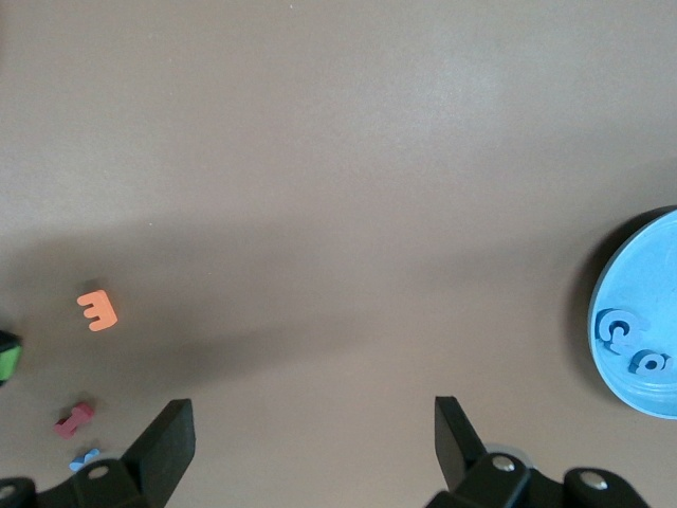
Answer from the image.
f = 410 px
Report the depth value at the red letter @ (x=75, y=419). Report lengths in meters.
0.347 m.
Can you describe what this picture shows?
An open black gripper is over a plain greyish-beige surface, with a few small colourful pieces on the left and a round blue dish holding blue letter-like pieces at the right edge.
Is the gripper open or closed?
It is open.
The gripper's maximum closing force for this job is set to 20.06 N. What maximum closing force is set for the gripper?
The maximum closing force is set to 20.06 N.
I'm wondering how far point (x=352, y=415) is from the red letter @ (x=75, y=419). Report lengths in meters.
0.239 m.
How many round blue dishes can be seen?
There is one round blue dish.
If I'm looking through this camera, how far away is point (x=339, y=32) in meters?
0.306 m.
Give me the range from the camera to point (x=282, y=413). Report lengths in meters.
0.366 m.
